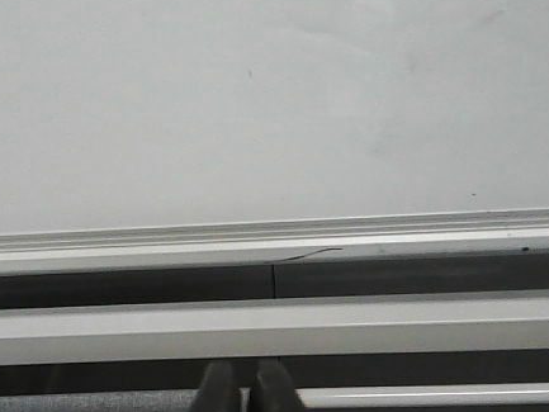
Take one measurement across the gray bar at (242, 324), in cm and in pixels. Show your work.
Actual size: about 2.6 cm
Endpoints: (242, 301), (244, 355)
Apparent size = sqrt((244 - 242)^2 + (355 - 301)^2) = 54 px
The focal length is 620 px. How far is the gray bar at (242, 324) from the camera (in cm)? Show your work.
Depth = focal length * actual size / apparent size = 620 * 2.6 / 54 = 29.9 cm
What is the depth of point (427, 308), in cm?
28.2
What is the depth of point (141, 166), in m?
0.240
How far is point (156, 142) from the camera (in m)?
0.234
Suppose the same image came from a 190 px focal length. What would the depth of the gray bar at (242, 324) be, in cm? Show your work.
Depth = focal length * actual size / apparent size = 190 * 2.6 / 54 = 9.1 cm
